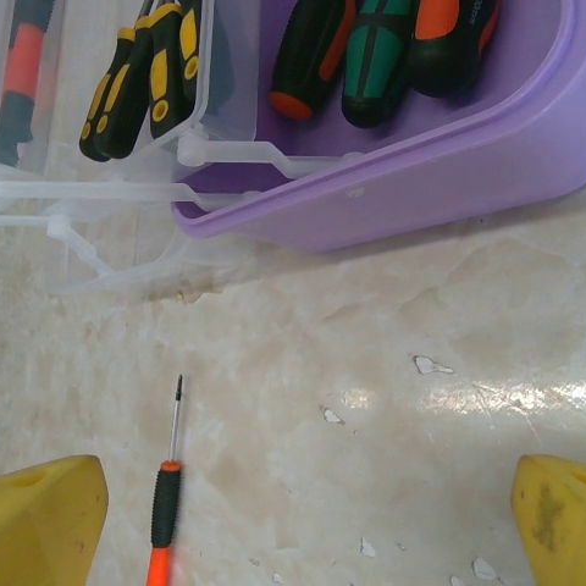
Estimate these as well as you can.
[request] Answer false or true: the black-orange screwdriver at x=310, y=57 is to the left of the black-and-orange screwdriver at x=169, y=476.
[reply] false
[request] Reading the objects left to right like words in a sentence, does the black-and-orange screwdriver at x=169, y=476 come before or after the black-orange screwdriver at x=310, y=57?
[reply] before
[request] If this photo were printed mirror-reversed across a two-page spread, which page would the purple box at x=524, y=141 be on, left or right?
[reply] left
